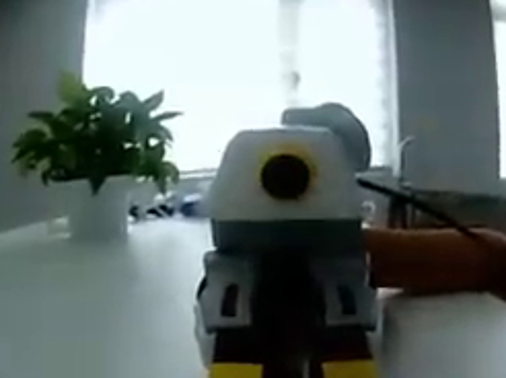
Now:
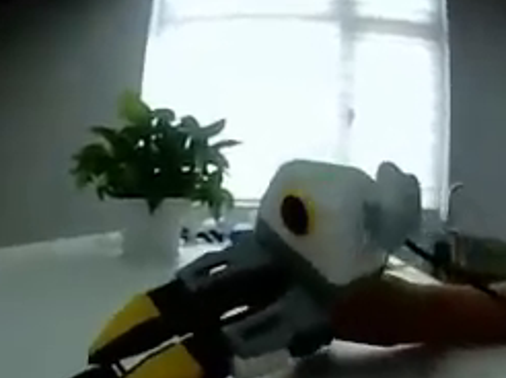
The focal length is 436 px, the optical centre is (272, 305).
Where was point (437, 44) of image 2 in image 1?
[381, 1]
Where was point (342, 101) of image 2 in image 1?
[285, 64]
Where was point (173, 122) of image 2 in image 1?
[112, 99]
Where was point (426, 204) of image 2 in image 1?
[378, 161]
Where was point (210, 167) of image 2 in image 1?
[152, 141]
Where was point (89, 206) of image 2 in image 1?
[34, 193]
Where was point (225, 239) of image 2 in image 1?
[175, 212]
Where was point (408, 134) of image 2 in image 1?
[354, 92]
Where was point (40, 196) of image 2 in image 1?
out of view
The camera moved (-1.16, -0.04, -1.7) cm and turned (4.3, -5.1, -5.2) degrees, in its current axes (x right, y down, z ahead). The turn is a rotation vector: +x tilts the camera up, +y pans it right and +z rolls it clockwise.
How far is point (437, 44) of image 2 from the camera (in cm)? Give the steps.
Same point in image 1: (381, 1)
Lens distortion: too large to triangulate
Depth: about 212.5 cm
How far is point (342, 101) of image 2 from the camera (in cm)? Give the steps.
Same point in image 1: (285, 64)
Lens distortion: too large to triangulate
Depth: about 225.8 cm
